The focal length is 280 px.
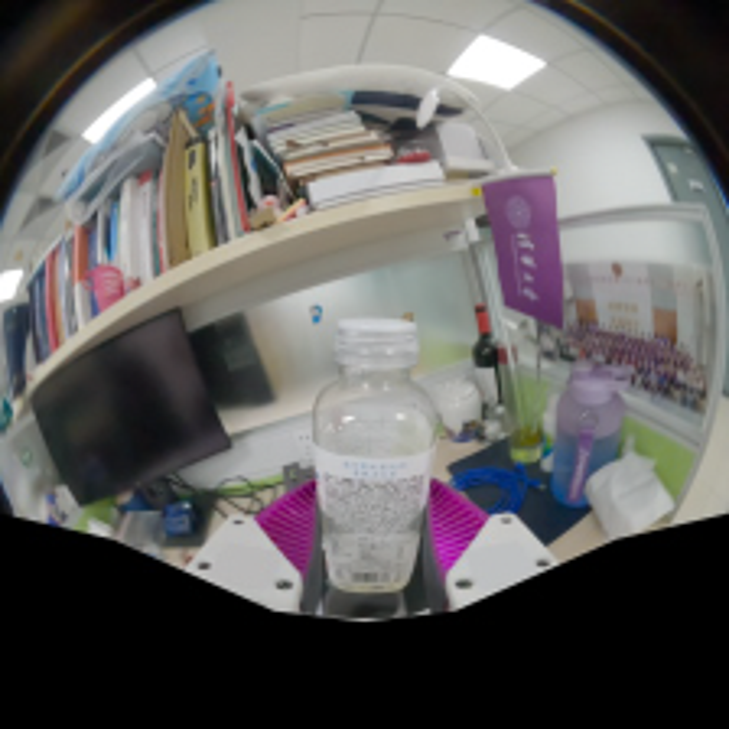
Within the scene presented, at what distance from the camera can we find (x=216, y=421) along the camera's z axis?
51.4 cm

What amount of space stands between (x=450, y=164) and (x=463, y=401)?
0.433 meters

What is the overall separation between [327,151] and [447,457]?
1.948ft

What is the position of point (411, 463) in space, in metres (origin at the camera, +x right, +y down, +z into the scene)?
(0.016, 0.037, 0.098)

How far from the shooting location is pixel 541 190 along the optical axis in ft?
0.758

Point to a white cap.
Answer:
(379, 343)

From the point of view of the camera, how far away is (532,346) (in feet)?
1.546

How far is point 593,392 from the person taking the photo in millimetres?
258

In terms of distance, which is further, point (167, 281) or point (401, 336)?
point (167, 281)

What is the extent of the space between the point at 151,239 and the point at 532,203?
542 mm

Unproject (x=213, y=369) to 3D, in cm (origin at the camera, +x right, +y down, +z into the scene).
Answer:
(-33.5, 1.4, 55.9)

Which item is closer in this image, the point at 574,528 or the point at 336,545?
the point at 336,545

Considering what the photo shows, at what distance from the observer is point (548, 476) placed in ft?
1.285

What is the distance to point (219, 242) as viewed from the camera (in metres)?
0.341

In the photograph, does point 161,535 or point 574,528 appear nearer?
point 574,528

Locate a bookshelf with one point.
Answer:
[245, 229]

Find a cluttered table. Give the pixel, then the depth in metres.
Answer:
(538,496), 0.363 metres

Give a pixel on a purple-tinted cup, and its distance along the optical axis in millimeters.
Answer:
(587,418), 261 millimeters

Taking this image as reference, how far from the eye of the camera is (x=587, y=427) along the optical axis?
255 millimetres

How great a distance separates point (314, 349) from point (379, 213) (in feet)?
1.127

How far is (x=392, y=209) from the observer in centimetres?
31.8
